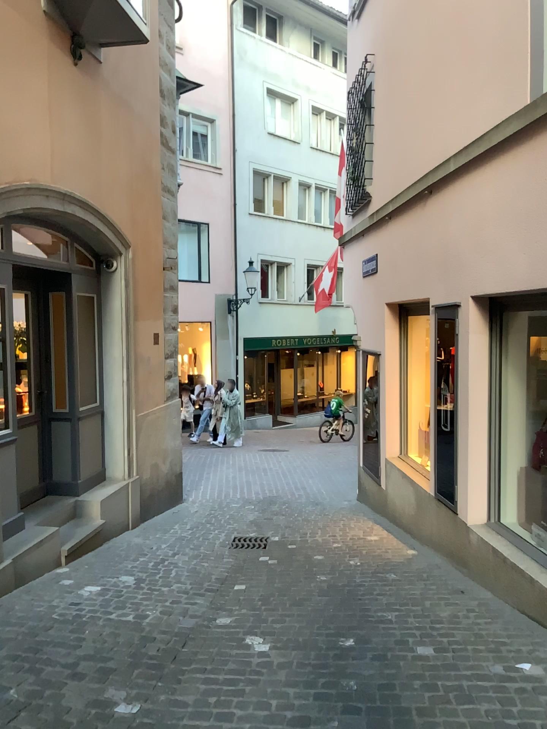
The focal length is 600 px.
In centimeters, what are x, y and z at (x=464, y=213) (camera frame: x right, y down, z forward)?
(144, -107, 454)

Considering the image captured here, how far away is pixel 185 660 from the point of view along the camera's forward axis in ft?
10.4

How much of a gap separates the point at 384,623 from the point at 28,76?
14.6ft

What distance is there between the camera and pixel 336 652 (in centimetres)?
326

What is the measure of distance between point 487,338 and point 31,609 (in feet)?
12.1

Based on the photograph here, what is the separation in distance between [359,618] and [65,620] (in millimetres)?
1794

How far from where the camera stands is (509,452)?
15.0 feet

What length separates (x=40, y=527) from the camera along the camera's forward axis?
4.82 metres

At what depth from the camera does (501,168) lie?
13.0 ft

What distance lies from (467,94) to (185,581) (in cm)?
418

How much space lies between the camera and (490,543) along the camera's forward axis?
4219 mm

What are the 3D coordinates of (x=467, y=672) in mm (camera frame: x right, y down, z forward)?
(956, 1548, 2965)

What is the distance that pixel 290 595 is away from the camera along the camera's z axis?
4.20 m

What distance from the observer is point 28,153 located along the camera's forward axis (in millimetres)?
4363

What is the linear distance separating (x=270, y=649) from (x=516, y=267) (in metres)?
2.69

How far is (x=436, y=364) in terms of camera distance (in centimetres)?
498

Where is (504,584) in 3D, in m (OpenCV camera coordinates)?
(1.53, 1.50, 3.99)
